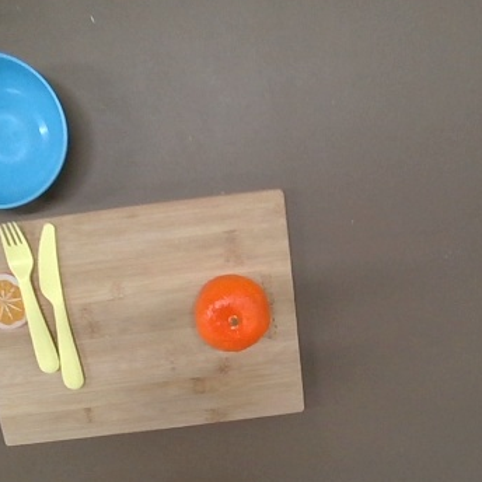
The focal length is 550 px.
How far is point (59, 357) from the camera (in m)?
0.564
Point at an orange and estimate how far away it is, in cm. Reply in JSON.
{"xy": [233, 311], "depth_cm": 50.1}
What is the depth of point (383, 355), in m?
0.585
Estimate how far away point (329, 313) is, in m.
0.574
